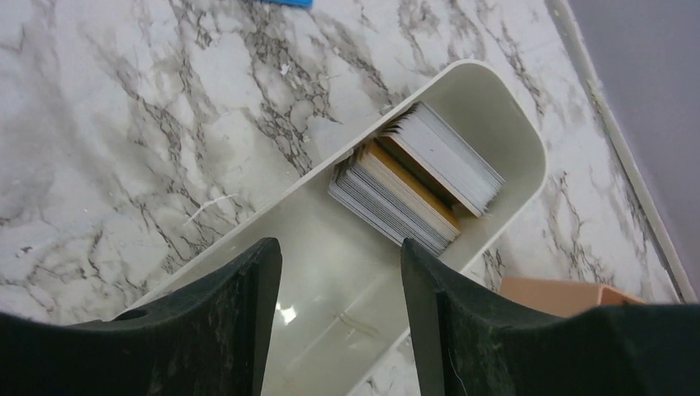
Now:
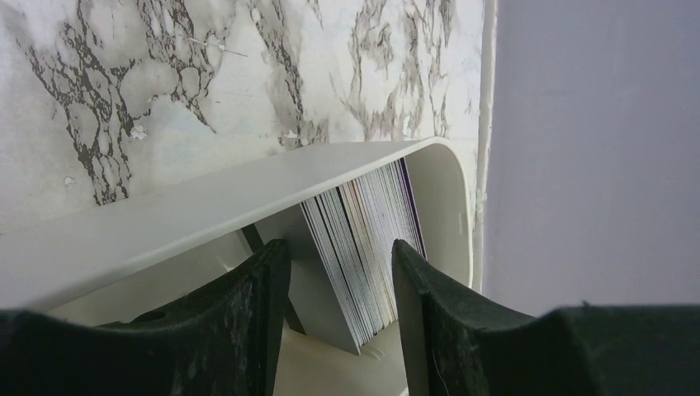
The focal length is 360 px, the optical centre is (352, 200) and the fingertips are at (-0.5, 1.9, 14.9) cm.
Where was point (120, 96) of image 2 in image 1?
[292, 125]
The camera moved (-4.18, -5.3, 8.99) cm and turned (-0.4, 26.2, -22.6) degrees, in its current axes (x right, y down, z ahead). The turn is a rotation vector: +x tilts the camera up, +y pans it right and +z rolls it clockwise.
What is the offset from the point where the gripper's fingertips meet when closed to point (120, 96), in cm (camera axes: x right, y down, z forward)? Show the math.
Match in image 1: (292, 125)
Lens distortion: small
Corrected for the turn = (292, 125) rotated by (0.4, -26.2, 22.6) degrees = (144, 51)
Disparity in y = 51 - 96 = -45 px
Pixels from centre = 51 - 200 = -149 px
Depth = (focal length * move down - pixels from centre * move ahead) / disparity = (360 * (-5.3) - (-149) * 8.99) / (-45) = (-1908 - (-1339.51)) / (-45) = -568.49 / (-45) = 12.6 cm
Right of the camera = (x - centre x) * depth / focal length = (120 - 352) * 12.6 / 360 = -8.1 cm
Down from the camera = (y - centre y) * depth / focal length = (96 - 200) * 12.6 / 360 = -3.6 cm
Offset = (right, down, depth) - fingertips = (-8.1, -3.6, 12.6) - (-0.5, 1.9, 14.9) = (-7.6, -5.5, -2.3) cm
Would closing now pinch that exact spot? no
